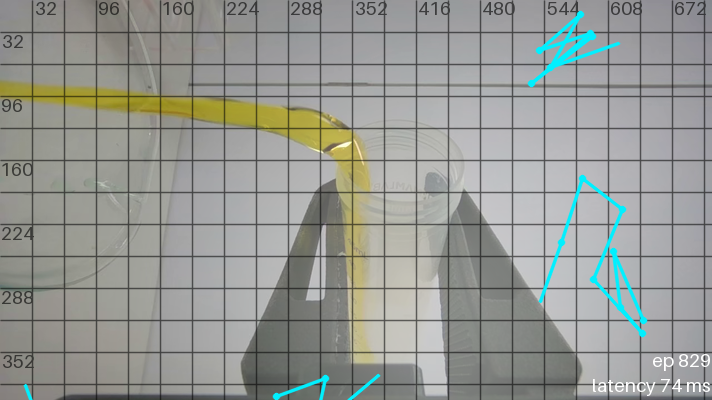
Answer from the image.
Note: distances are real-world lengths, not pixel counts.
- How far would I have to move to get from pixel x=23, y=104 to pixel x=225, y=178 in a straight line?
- Best guess: 176 millimeters.
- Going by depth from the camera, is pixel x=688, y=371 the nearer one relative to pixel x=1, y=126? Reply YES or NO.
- NO
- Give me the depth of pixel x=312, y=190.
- 353 millimeters.
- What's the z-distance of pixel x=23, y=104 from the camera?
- About 189 millimeters from the camera.
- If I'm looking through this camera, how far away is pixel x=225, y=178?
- Roughly 357 millimeters from the viewpoint.
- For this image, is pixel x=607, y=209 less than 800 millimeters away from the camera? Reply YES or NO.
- YES
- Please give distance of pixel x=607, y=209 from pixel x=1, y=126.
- About 455 millimeters, straight-line.
